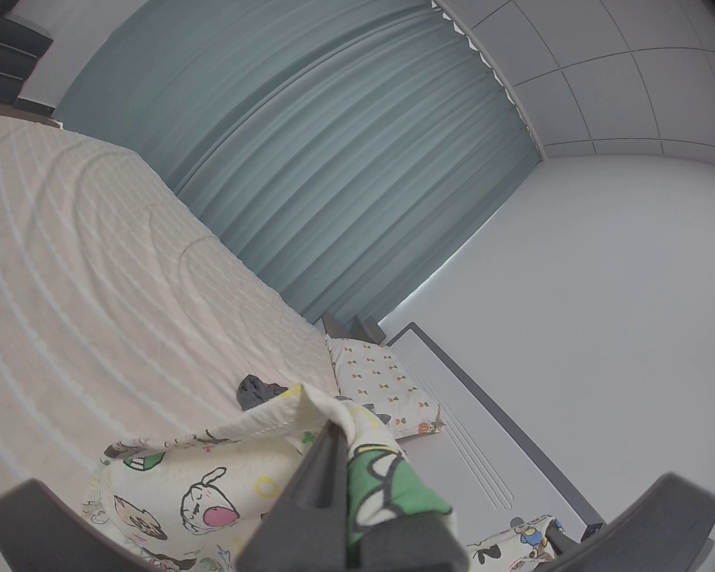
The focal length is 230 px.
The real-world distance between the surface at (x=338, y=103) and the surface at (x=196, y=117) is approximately 0.92m.
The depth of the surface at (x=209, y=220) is 1.29m.
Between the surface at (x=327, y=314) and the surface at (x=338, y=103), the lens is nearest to the surface at (x=338, y=103).
